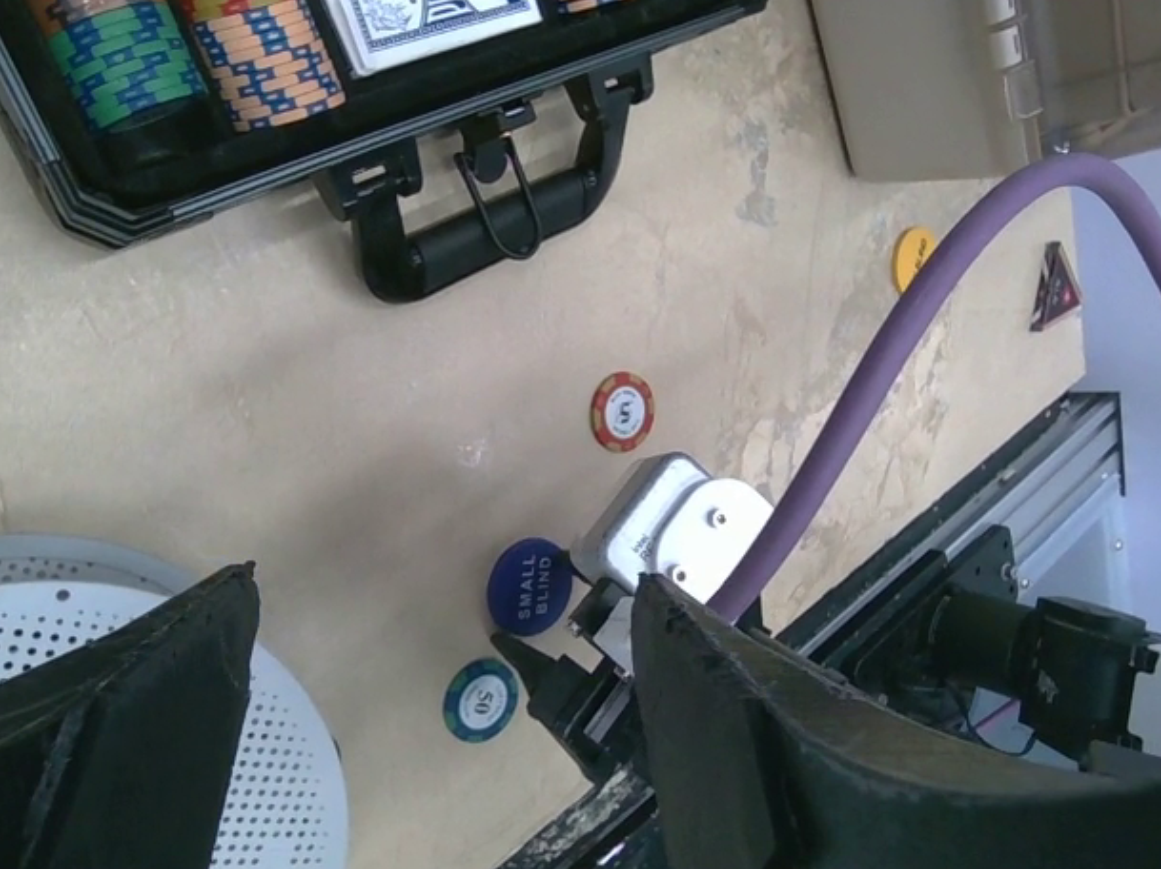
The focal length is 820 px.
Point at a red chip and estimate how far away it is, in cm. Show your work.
Position in the image: (626, 404)
Endpoints: (622, 372), (622, 450)
Apparent size = 450 - 372 = 78 px
Real size: about 3.9 cm
Depth = focal length * real size / apparent size = 820 * 3.9 / 78 = 41.0 cm
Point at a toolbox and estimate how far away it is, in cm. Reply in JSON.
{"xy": [136, 176], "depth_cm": 24.8}
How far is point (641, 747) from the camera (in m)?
0.261
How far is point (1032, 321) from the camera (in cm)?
62.6
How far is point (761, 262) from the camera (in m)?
0.458
